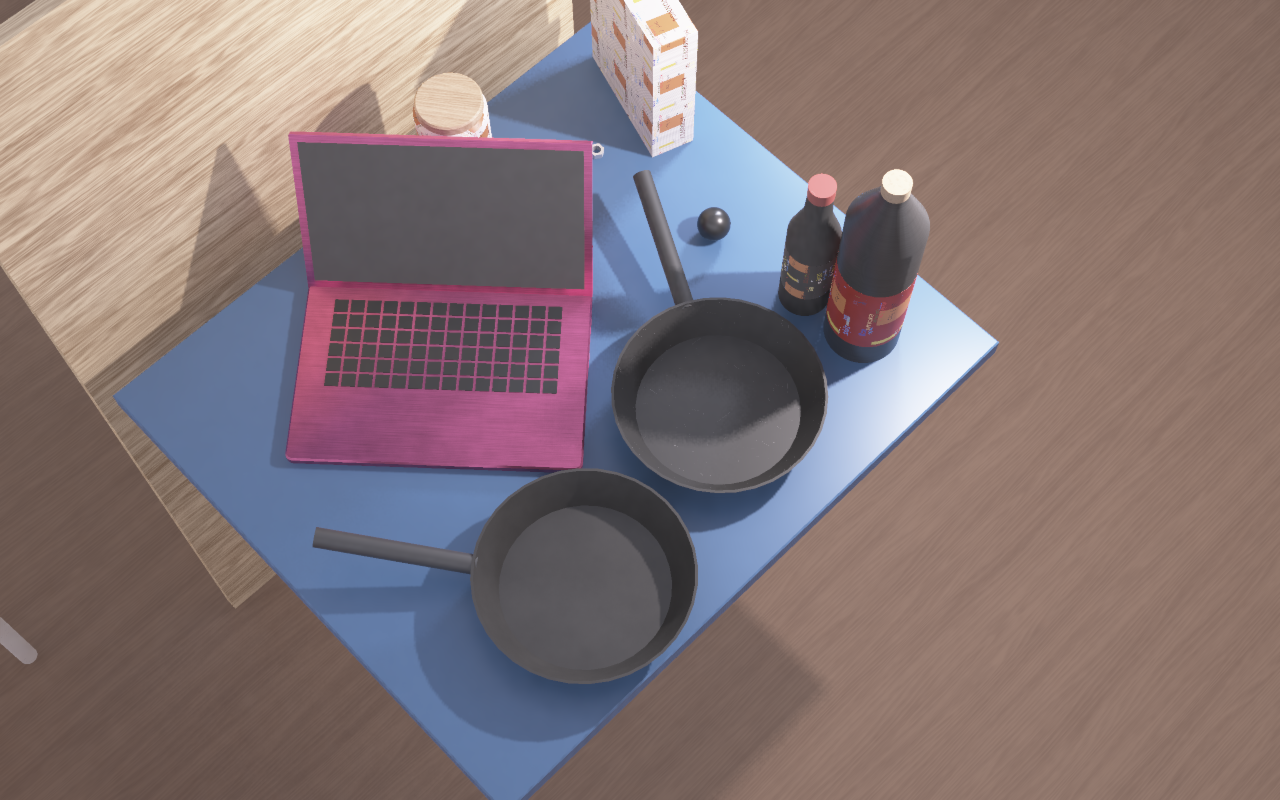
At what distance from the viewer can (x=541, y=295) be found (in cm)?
197.9

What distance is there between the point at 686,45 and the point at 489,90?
0.414 metres

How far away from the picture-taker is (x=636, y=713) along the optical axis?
267.9 cm

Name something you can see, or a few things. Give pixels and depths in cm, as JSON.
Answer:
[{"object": "laptop", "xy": [443, 301], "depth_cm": 197.6}]

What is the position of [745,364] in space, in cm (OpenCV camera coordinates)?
(12.0, -4.0, 194.9)

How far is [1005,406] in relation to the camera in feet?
9.535

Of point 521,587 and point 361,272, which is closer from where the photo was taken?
point 521,587

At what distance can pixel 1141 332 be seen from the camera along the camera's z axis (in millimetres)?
2967

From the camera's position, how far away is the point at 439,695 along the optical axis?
1.788 m

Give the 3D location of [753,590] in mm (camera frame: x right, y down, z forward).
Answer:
(184, 308, 2766)

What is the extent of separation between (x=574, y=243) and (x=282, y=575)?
1.604 ft

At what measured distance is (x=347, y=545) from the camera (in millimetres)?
1788

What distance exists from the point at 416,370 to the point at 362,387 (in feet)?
0.208

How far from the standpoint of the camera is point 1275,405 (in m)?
2.906

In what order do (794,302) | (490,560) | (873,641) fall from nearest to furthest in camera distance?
(490,560) < (794,302) < (873,641)

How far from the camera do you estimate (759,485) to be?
1841 millimetres

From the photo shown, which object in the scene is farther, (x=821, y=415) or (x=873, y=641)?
(x=873, y=641)

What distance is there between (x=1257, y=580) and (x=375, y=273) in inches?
62.74
